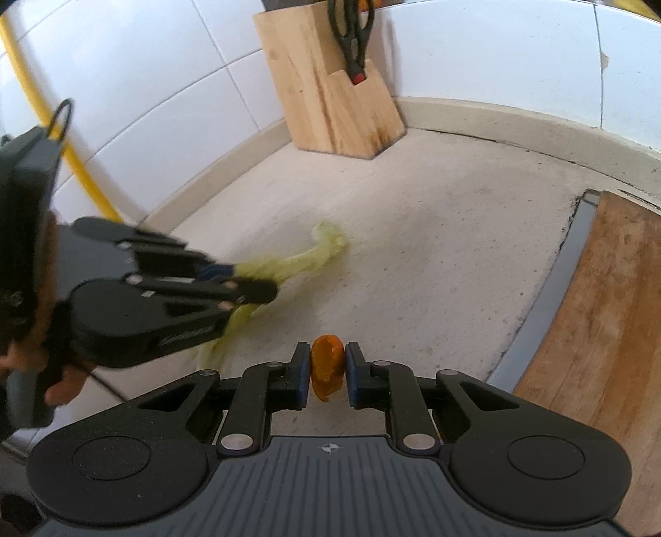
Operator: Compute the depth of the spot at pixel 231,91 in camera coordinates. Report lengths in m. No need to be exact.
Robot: The spot at pixel 231,91 sits about 0.40 meters away.
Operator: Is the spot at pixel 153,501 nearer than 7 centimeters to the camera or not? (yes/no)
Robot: yes
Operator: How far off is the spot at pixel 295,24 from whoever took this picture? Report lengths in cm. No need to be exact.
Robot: Roughly 24 centimeters.
